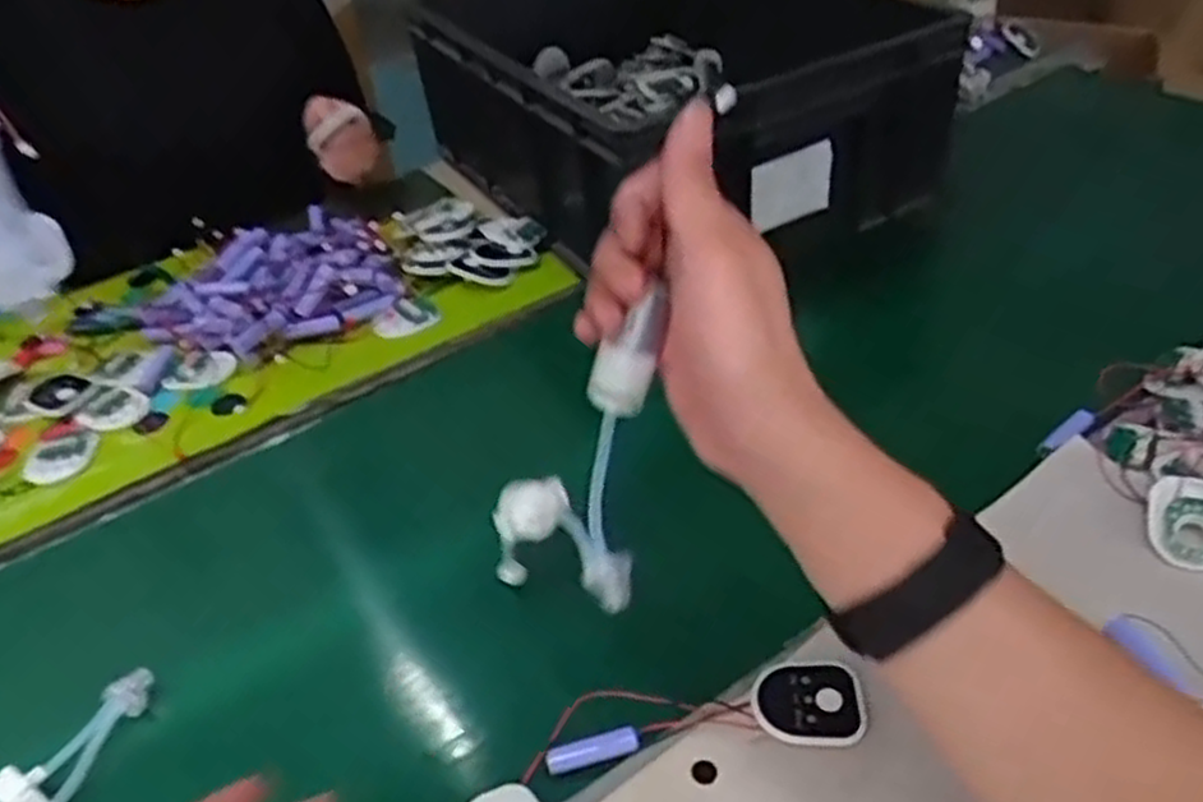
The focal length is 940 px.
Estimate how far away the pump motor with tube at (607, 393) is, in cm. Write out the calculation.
Endpoints: (653, 284), (611, 613)
Actual span: about 15.8 cm
Span in the image = sqrt((653 - 611)^2 + (613 - 284)^2) = 332 px
Depth = focal length * actual span / span in the image = 940 * 15.8 / 332 = 44.7 cm
